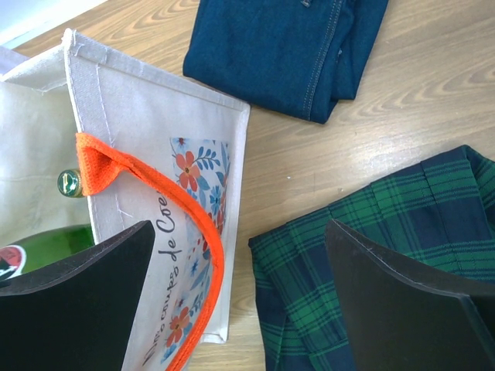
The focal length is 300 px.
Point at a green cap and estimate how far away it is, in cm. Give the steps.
Location: (69, 183)
Opposite edges: (69, 169), (69, 196)
Apparent size = 196 - 169 = 27 px
True size ≈ 2.5 cm
Distance from the camera = focal length * true size / apparent size = 300 * 2.5 / 27 = 27.8 cm
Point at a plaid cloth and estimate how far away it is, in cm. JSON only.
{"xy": [430, 212], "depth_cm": 32.3}
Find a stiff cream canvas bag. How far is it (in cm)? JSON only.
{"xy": [157, 150], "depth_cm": 25.3}
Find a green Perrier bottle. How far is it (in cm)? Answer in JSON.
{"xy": [35, 251], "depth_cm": 24.8}
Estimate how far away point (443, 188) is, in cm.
31.7
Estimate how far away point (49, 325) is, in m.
0.07
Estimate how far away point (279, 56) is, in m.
0.38
